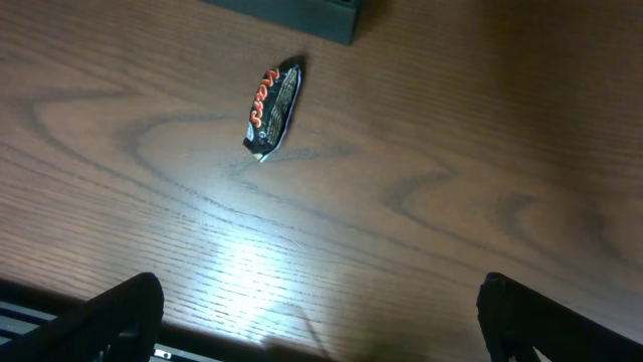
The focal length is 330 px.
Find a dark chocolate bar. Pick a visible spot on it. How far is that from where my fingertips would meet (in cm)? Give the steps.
Where the fingertips would meet: at (317, 299), depth ≈ 9.5 cm
Dark chocolate bar: at (273, 105), depth ≈ 24.9 cm
Forward = object depth - fingertip depth = 24.9 - 9.5 = 15.4 cm
Right of the fingertips ≈ -3.4 cm
Down from the fingertips ≈ -9.2 cm
Distance = √(forward² + right² + down²) = √(15.4² + (-3.4)² + (-9.2)²) = 18.3 cm
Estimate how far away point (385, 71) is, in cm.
26.8
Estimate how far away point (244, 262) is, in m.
0.292
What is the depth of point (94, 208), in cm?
29.2
